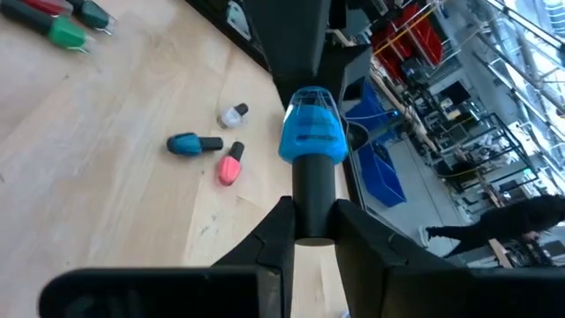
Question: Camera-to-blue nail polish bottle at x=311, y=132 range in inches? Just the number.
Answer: 4.1

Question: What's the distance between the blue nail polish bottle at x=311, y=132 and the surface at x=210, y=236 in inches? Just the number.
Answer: 7.6

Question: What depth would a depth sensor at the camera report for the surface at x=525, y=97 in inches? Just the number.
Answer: 168.3

